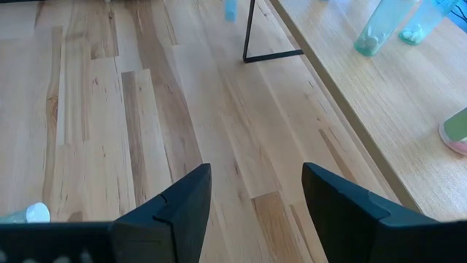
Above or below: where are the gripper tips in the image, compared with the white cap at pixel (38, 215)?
In the image, the gripper tips are above the white cap at pixel (38, 215).
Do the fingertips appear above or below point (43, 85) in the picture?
In the picture, the fingertips are below point (43, 85).
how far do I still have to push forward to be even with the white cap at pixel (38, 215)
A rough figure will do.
It's 10 centimetres.
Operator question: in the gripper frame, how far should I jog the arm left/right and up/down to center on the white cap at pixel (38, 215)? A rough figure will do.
Move 22 centimetres left and 11 centimetres down.
